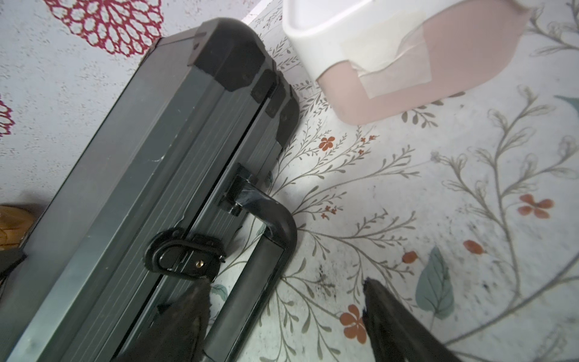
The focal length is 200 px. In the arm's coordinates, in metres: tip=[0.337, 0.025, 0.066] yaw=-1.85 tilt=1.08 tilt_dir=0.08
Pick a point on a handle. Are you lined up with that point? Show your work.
Handle: at (250, 294)
Spot straight below the gripper: (332, 295)
Offset right in the image ≈ -0.059 m
Offset up in the image ≈ 0.000 m
Image right, in the arm's axes = (cos(yaw), sin(yaw)) = (cos(-1.85), sin(-1.85)) = (-0.276, -0.961)
Image up, in the arm's axes = (-sin(yaw), cos(yaw)) = (0.961, -0.276)
Move = offset right × image right + offset up × image up = -0.059 × (-0.276, -0.961) + 0.000 × (0.961, -0.276) = (0.016, 0.057) m
New position = tip + move = (0.337, 0.025) + (0.016, 0.057) = (0.353, 0.082) m
Distance to move = √(0.016² + 0.057²) = 0.059 m
Lined up (within 0.02 m)? 0.059 ≥ 0.02, so no
